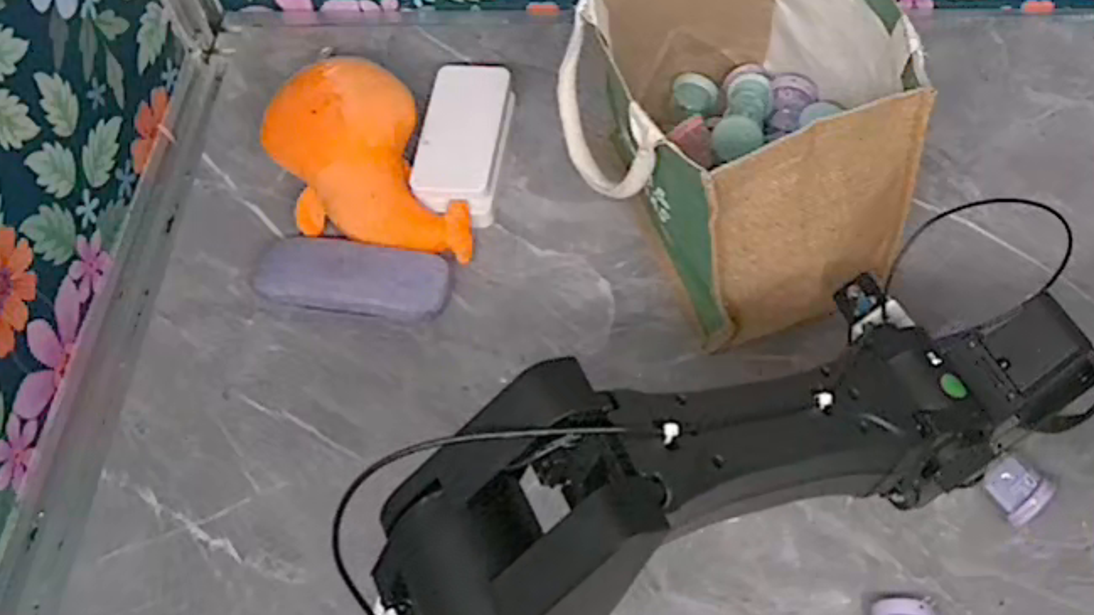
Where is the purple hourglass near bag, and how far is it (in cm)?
(793, 90), 106.9 cm
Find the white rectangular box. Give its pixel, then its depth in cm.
(464, 123), 108.9 cm
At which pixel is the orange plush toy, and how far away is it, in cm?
(341, 128), 104.1 cm
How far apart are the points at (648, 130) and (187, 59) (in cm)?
65.5
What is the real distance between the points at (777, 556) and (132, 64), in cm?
75.4
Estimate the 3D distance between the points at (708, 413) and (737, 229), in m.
0.34
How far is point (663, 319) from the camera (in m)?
1.01
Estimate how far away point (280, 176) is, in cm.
109.7
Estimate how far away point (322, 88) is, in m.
1.06
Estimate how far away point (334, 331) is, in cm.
100.8
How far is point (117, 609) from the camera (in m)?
0.87
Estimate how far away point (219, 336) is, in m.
1.01
